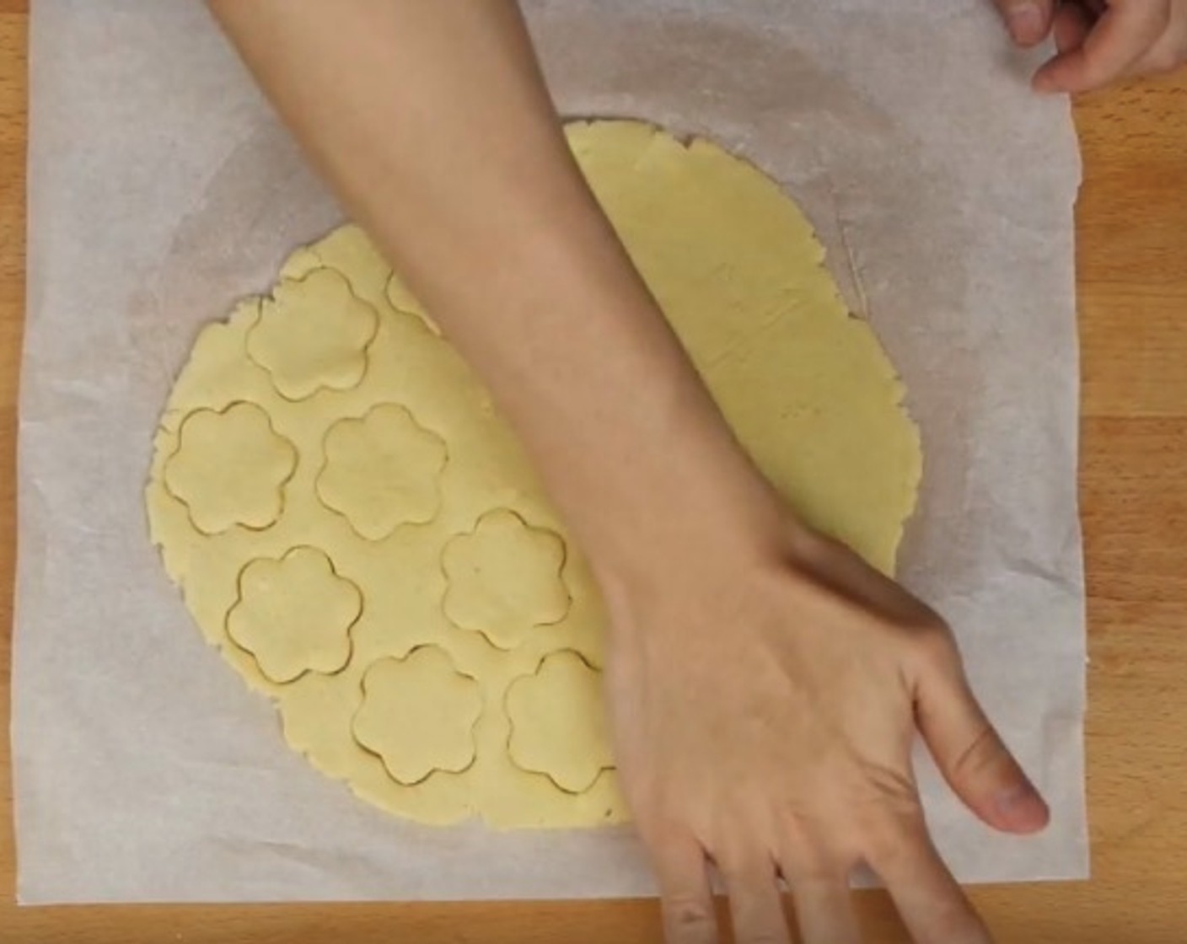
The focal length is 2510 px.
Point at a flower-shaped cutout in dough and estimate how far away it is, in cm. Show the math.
Position in the image: (294, 614)
Endpoints: (256, 558), (334, 673)
Apparent size = sqrt((334 - 256)^2 + (673 - 558)^2) = 139 px
True size ≈ 4.5 cm
Distance from the camera = focal length * true size / apparent size = 2510 * 4.5 / 139 = 81.3 cm
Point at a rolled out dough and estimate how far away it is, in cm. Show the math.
Position in the image: (448, 507)
Endpoints: (223, 650), (835, 287)
Apparent size = sqrt((835 - 223)^2 + (650 - 287)^2) = 712 px
True size ≈ 23.4 cm
Distance from the camera = focal length * true size / apparent size = 2510 * 23.4 / 712 = 82.5 cm
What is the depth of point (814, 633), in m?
0.757
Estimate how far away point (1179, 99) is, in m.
0.854
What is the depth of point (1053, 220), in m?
0.851
